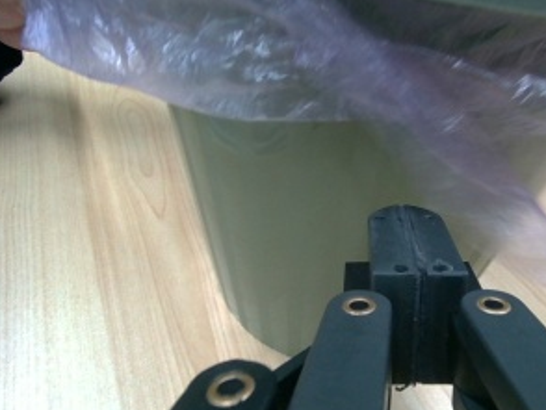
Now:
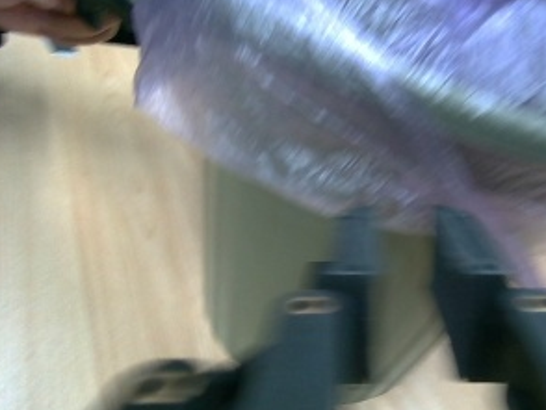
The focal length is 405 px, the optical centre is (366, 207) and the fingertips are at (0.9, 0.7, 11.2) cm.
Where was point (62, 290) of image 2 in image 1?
[76, 276]
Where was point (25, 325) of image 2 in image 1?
[41, 312]
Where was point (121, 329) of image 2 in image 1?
[135, 307]
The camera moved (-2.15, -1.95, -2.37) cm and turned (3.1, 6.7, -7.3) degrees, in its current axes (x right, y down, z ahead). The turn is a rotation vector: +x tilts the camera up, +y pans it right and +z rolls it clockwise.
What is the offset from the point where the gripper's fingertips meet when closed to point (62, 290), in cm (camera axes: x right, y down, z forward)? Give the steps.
Match in image 1: (76, 276)
Lens distortion: small
Corrected for the turn = (76, 276) rotated by (-3.1, -6.7, 7.3) degrees = (-15, 262)
Disparity in x = -15 - 62 = -77 px
Pixels from centre = -15 - 366 = -381 px
Depth = (focal length · move right - pixels from centre · move ahead) / disparity = (405 · (-2.15) - (-381) · (-2.37)) / (-77) = (-870.75 - 902.97) / (-77) = -1773.72 / (-77) = 23.0 cm
Right of the camera ≈ -17.5 cm
Down from the camera ≈ 4.8 cm
Offset = (right, down, depth) - fingertips = (-17.5, 4.8, 23.0) - (0.9, 0.7, 11.2) = (-18.4, 4.1, 11.8) cm
Is that point where the fingertips would close? no
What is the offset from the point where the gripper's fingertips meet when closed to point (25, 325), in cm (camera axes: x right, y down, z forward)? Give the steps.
Match in image 1: (41, 312)
Lens distortion: small
Corrected for the turn = (41, 312) rotated by (-3.1, -6.7, 7.3) degrees = (-65, 298)
Disparity in x = -65 - 25 = -90 px
Pixels from centre = -65 - 366 = -431 px
Depth = (focal length · move right - pixels from centre · move ahead) / disparity = (405 · (-2.15) - (-431) · (-2.37)) / (-90) = (-870.75 - 1021.47) / (-90) = -1892.22 / (-90) = 21.0 cm
Right of the camera ≈ -17.9 cm
Down from the camera ≈ 6.2 cm
Offset = (right, down, depth) - fingertips = (-17.9, 6.2, 21.0) - (0.9, 0.7, 11.2) = (-18.8, 5.5, 9.8) cm
Is that point where the fingertips would close? no
